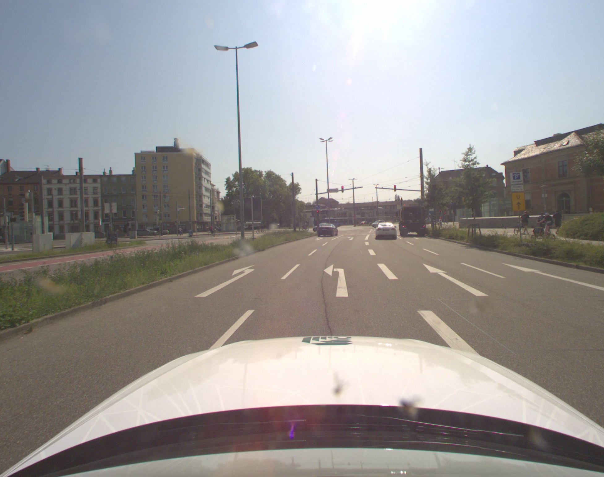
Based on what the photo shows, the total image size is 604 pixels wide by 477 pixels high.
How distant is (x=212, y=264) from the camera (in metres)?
11.1

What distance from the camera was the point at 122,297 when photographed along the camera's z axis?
6716 mm

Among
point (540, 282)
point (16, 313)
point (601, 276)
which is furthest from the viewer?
point (601, 276)

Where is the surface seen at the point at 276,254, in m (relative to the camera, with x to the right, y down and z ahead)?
(-1.19, 0.77, 14.94)

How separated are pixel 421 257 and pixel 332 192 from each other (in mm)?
27577

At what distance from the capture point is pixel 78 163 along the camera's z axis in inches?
971

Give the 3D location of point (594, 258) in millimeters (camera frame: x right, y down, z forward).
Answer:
(9005, 600, 8669)

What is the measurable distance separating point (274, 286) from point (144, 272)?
11.3ft

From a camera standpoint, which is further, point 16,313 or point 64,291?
point 64,291

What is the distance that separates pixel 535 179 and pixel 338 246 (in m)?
46.8

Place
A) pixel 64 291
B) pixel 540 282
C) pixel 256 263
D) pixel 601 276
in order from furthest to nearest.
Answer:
pixel 256 263
pixel 601 276
pixel 540 282
pixel 64 291

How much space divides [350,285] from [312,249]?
9.78 metres

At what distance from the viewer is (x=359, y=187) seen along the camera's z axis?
38913 mm

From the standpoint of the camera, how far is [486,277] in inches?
309

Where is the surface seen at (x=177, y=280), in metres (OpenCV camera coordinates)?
(-3.42, 1.13, 8.66)

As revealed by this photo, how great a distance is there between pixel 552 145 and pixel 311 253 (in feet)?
171

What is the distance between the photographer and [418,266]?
1016 centimetres

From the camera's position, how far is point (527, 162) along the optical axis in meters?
47.7

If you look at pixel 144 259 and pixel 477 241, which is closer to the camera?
pixel 144 259

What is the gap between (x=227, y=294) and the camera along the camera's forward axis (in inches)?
267

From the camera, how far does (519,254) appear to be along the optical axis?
12112mm

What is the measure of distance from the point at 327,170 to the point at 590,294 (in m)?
42.4

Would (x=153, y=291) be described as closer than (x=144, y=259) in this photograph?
Yes
